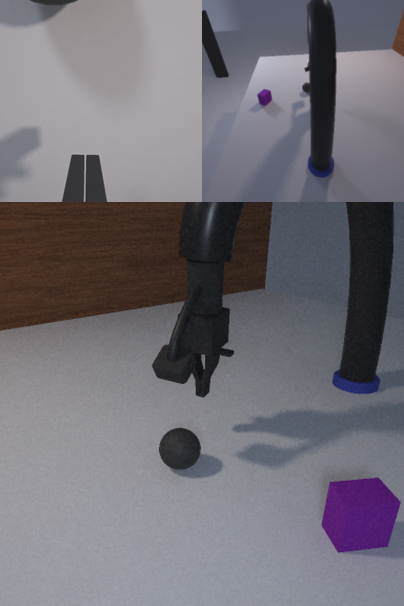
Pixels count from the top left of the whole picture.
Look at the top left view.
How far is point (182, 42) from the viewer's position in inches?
5.46

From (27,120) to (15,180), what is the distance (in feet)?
0.265

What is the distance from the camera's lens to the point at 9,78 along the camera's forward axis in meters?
0.142

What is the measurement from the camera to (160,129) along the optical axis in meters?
0.179

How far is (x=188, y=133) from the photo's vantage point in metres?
0.184

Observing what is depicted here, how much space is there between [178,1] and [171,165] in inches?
5.95

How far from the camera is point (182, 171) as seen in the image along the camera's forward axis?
21.2 cm

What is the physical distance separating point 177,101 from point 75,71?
0.282 ft

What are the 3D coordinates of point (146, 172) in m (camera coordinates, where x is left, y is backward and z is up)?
(-0.047, -0.209, -0.074)

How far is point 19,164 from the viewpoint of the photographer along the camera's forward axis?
0.189 meters

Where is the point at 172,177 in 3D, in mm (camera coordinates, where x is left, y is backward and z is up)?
(-76, -217, -82)

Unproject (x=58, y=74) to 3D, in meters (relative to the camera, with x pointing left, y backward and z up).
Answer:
(0.031, -0.143, 0.019)

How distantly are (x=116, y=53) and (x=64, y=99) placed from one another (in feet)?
0.172

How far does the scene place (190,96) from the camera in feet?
0.534

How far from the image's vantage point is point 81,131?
17.3cm

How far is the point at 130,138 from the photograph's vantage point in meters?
0.182

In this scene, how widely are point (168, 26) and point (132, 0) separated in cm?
3.0
